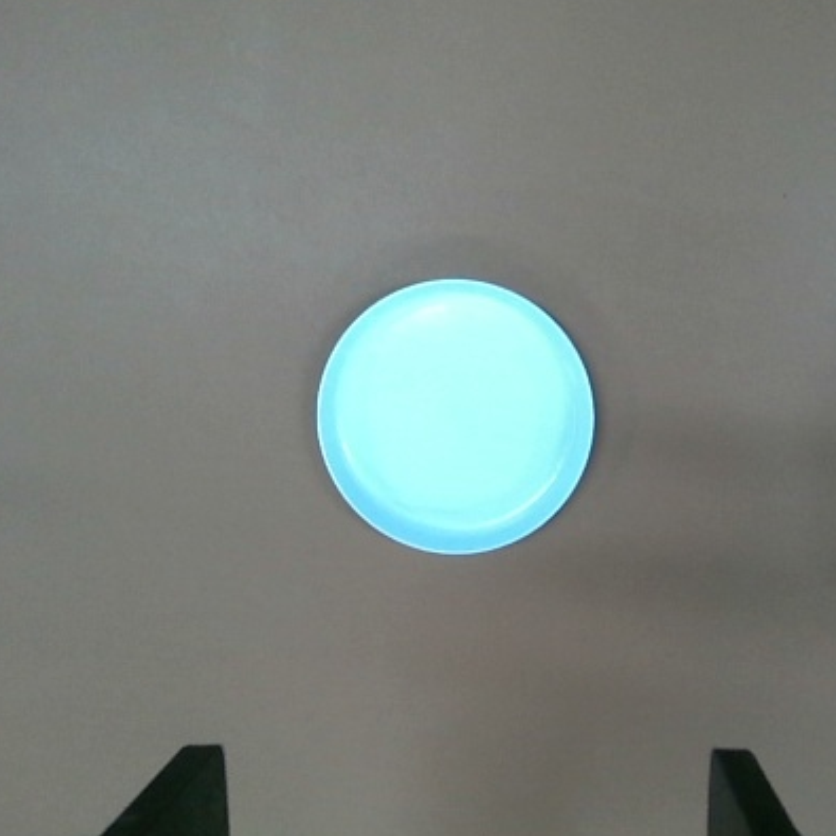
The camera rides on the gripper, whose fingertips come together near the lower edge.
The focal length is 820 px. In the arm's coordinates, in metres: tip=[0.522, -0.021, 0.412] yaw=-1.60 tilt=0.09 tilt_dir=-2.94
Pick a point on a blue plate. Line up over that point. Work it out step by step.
Blue plate: pixel (453, 390)
Going straight down, the gripper lands at: (491, 470)
Offset right in the image ≈ -0.025 m
Offset up in the image ≈ 0.055 m
Image right, in the arm's axes = (cos(yaw), sin(yaw)) = (cos(-1.60), sin(-1.60)) = (-0.029, -1.000)
Image up, in the arm's axes = (-sin(yaw), cos(yaw)) = (1.000, -0.029)
Move = offset right × image right + offset up × image up = -0.025 × (-0.029, -1.000) + 0.055 × (1.000, -0.029) = (0.056, 0.023) m
Target = tip + move = (0.522, -0.021) + (0.056, 0.023) = (0.578, 0.002) m
Distance to move = √(0.056² + 0.023²) = 0.061 m
Already lined up (within 0.02 m)? 0.061 ≥ 0.02, so no
